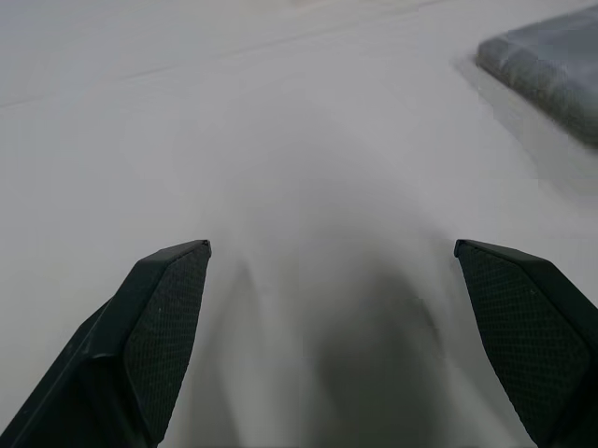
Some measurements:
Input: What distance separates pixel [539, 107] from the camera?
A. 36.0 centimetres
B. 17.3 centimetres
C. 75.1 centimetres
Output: B
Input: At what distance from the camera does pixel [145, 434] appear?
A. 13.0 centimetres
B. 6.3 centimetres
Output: B
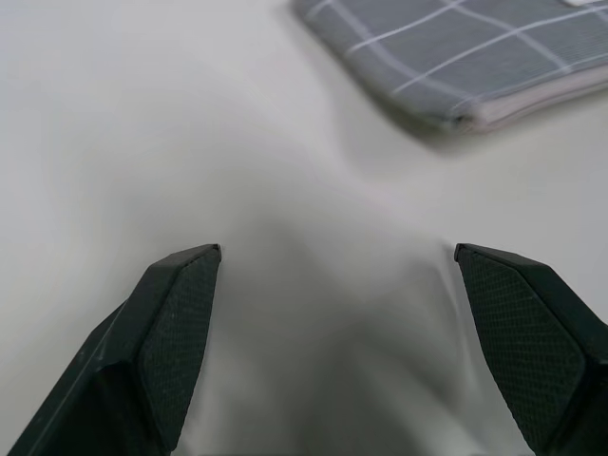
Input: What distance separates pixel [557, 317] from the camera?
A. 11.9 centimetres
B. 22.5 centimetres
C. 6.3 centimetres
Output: C
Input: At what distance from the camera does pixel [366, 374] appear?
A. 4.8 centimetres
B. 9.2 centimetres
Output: B
